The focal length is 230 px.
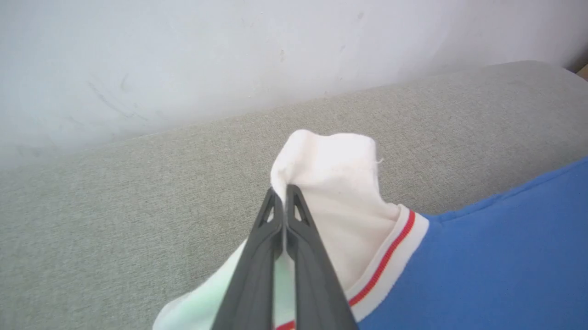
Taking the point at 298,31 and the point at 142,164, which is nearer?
the point at 142,164

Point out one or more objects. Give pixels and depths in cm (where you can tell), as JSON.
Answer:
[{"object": "white sleeve", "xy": [330, 178]}, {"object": "pale wall", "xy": [183, 55], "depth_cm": 30.4}]

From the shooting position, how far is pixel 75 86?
0.966 ft

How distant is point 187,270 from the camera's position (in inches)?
6.54

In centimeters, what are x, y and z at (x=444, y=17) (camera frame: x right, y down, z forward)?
(25.3, -23.8, 36.3)

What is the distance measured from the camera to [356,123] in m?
0.270

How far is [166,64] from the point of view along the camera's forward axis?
0.307 metres

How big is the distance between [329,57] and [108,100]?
13.47 inches

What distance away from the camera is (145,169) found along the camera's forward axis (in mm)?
224

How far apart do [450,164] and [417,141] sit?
0.132 ft

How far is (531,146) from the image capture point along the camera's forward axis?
246mm

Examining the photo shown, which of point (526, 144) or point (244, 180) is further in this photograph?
point (526, 144)

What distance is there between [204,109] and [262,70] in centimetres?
11.8

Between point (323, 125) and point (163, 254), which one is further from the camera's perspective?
point (323, 125)

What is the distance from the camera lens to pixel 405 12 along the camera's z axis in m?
0.341

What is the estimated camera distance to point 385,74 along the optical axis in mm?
426

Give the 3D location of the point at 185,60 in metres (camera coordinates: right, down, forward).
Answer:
(-0.149, -0.137, 0.311)

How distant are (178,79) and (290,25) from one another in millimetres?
179
